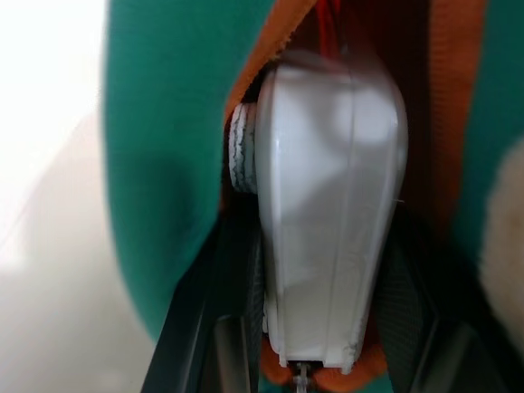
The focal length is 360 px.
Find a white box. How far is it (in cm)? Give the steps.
Location: (326, 213)
Edges: (259, 204), (390, 219)
Apparent span = √((390 - 259)² + (219 - 204)²) = 132 px
True span ≈ 2.5 cm
Depth = focal length × true span / apparent span = 360 × 2.5 / 132 = 6.8 cm
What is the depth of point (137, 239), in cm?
6.6
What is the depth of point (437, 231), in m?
0.072
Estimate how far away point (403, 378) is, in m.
0.067
